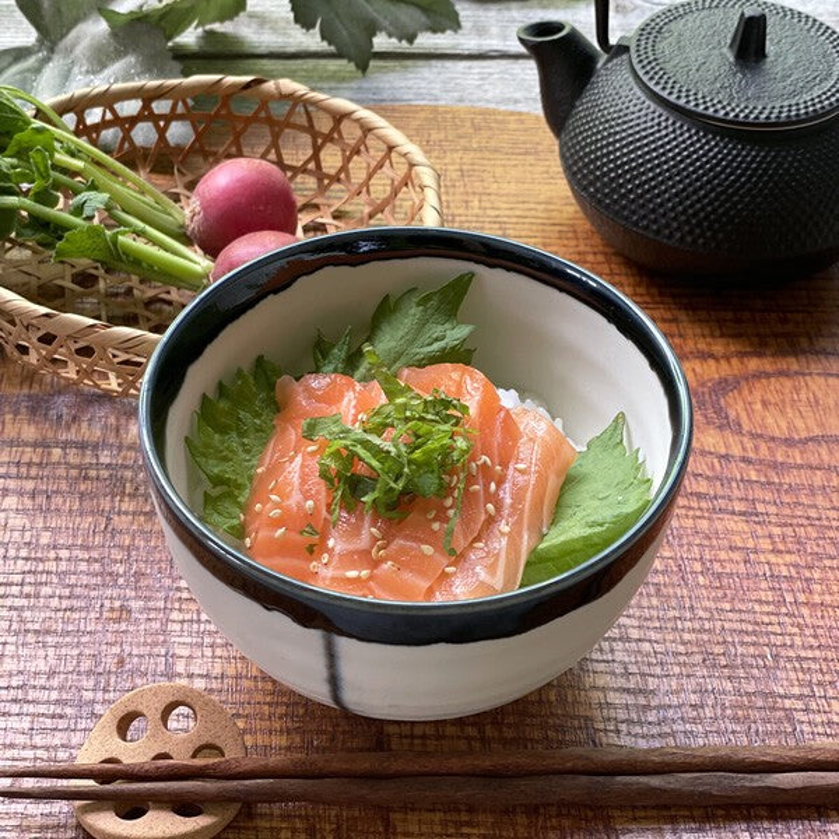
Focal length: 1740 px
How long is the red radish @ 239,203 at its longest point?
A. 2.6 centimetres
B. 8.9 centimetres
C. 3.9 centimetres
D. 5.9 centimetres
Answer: C.
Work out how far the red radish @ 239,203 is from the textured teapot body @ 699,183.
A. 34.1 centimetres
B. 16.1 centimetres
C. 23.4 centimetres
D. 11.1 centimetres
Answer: B.
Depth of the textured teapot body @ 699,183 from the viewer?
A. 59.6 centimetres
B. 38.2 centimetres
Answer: A.
